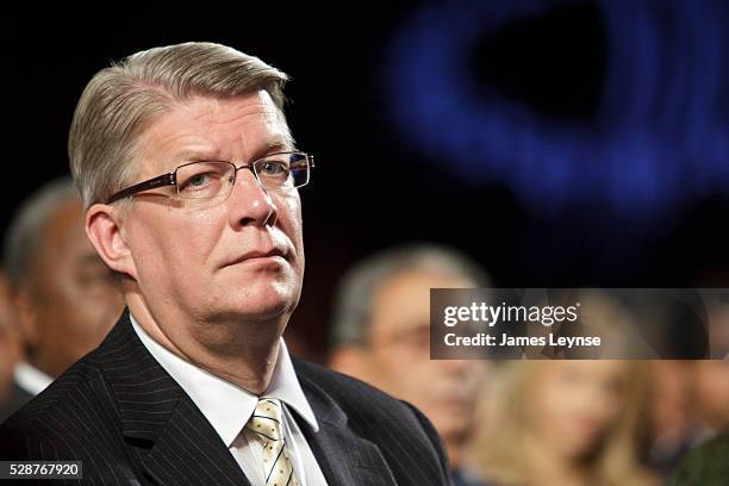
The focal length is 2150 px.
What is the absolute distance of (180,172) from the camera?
370cm

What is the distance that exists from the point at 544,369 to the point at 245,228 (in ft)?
8.90

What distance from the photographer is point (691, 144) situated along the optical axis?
20.5 feet

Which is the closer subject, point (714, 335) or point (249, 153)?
point (249, 153)

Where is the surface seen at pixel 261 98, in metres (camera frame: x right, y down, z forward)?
(-0.19, -0.26, 3.91)

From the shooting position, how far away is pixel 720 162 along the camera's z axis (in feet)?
20.4

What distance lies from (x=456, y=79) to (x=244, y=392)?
102 inches

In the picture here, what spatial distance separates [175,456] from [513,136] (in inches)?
112

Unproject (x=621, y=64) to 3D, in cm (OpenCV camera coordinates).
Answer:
(75, -52, 625)

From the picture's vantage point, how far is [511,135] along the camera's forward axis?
618cm

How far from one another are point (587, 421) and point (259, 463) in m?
2.81

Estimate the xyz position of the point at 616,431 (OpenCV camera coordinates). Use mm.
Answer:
(748, 560, 6371)

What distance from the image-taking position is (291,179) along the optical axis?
12.8 ft

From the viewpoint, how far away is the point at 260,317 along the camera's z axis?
3650 millimetres

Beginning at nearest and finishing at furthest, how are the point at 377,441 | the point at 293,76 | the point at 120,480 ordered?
the point at 120,480 < the point at 377,441 < the point at 293,76

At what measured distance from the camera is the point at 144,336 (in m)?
3.85

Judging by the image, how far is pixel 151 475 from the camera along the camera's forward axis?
136 inches

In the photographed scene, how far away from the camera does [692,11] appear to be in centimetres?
627

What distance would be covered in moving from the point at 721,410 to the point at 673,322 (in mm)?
302

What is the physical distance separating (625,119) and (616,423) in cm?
90

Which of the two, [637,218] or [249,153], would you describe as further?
[637,218]

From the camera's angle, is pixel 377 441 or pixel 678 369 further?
pixel 678 369

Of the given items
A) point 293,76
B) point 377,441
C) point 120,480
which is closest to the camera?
point 120,480
